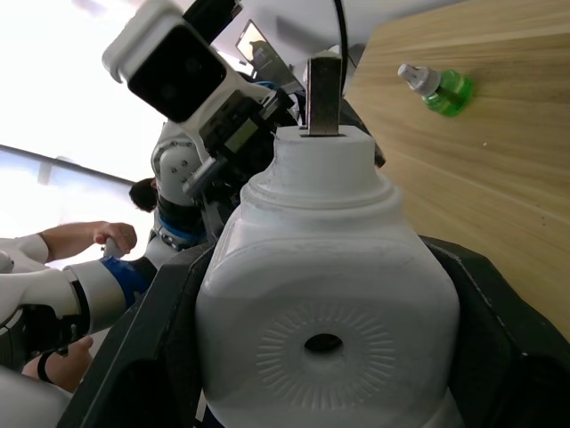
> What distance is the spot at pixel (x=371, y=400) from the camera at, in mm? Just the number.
78
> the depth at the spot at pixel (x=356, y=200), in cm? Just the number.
7.2
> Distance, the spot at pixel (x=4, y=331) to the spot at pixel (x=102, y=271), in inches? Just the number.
3.3
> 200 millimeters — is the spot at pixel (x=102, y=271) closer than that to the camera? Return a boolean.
False
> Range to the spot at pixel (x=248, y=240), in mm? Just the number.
71
